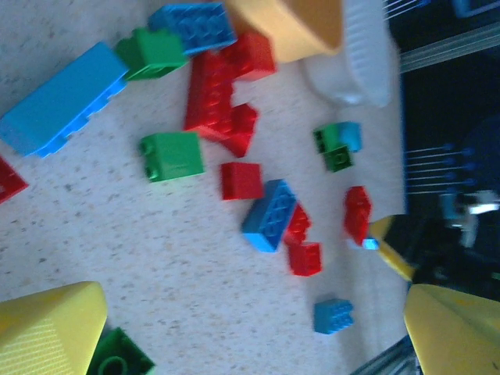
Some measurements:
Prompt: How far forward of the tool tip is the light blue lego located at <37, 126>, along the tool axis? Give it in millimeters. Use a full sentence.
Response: Moving straight along its axis, the tool tip reaches the level of the light blue lego located at <37, 126> after 61 millimeters.

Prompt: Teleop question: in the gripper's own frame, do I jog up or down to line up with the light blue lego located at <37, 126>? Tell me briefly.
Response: The gripper should go up.

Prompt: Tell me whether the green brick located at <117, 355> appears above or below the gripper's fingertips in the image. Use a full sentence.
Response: In the image, the green brick located at <117, 355> is below the gripper's fingertips.

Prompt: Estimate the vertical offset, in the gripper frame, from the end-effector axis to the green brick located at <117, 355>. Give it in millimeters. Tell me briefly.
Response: It's 86 millimeters down.

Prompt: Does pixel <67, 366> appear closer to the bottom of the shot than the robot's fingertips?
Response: Yep.

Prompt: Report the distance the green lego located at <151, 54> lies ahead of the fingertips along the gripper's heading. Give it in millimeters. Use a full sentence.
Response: The fingertips would draw level with the green lego located at <151, 54> after a forward move of 129 millimeters.

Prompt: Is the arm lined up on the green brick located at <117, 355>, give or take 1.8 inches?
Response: Nope.

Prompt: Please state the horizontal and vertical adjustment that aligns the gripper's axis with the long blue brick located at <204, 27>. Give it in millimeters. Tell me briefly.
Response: Shift 39 millimeters left and 76 millimeters up.

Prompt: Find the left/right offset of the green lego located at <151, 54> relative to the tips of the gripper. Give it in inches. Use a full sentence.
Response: Centering the tool tip on the green lego located at <151, 54> calls for a sideways translation of 2.5 inches left.

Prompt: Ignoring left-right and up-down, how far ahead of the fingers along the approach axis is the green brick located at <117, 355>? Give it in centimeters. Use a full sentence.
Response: Projected onto the approach axis, the distance from the fingertips to the green brick located at <117, 355> comes to 3.7 centimeters.

